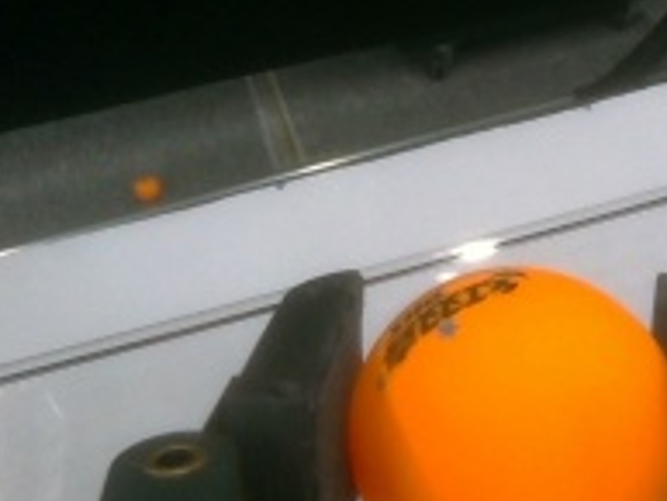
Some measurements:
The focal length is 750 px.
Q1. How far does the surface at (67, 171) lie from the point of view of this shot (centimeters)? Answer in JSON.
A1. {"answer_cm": 129.7}

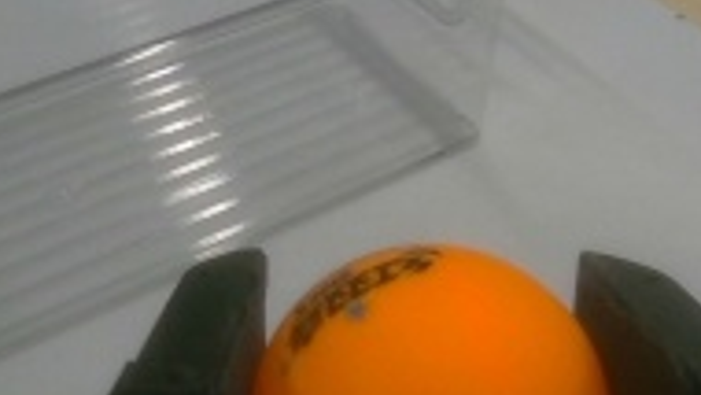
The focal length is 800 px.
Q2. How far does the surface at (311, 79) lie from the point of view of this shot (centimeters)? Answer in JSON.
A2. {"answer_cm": 27.7}

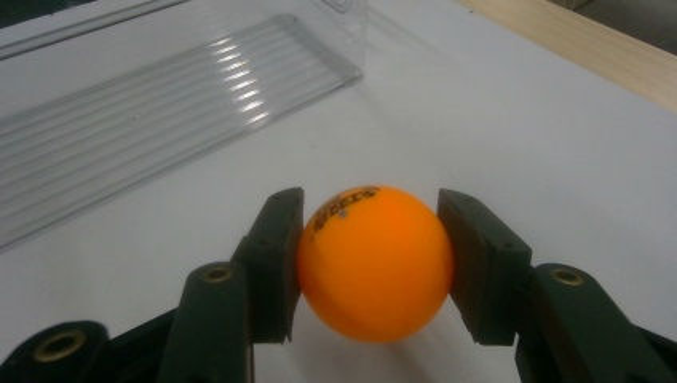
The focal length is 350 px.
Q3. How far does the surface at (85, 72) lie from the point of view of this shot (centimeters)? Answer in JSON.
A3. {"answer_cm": 21.4}

